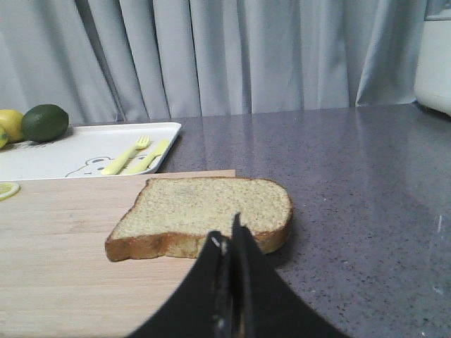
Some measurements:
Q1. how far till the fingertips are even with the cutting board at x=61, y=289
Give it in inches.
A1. 3.7

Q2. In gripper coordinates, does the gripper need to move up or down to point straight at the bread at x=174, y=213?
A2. down

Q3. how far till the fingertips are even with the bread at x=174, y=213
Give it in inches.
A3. 6.3

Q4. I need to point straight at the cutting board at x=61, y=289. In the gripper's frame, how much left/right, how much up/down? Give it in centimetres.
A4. 11.5 left, 9.6 down

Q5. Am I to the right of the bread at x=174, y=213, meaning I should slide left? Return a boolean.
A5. True

